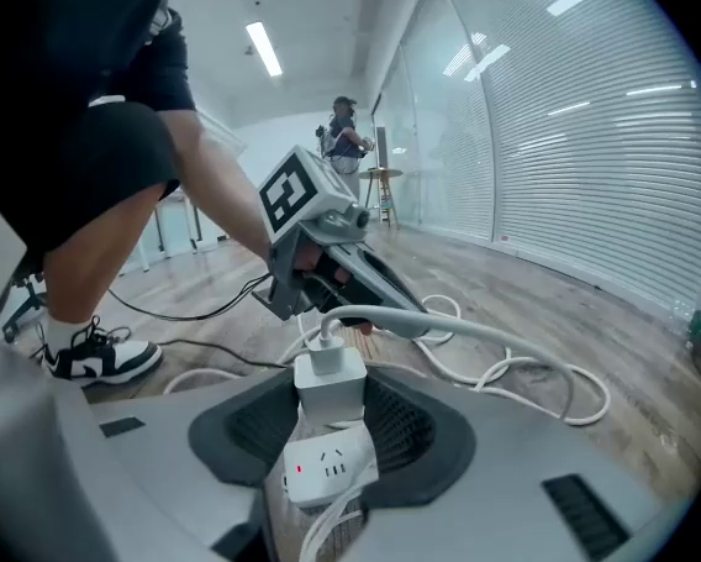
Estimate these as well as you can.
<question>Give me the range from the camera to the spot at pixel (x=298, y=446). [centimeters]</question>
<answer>13.4 cm</answer>
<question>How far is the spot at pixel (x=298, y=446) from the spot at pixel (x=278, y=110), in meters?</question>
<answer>5.073 m</answer>
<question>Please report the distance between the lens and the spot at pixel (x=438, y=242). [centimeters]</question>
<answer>129.0 cm</answer>
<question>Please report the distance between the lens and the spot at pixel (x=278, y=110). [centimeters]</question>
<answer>302.2 cm</answer>
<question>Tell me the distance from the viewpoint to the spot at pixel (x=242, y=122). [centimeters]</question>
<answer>299.4 cm</answer>
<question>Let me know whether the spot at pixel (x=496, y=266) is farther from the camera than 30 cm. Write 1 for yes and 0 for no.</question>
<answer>1</answer>
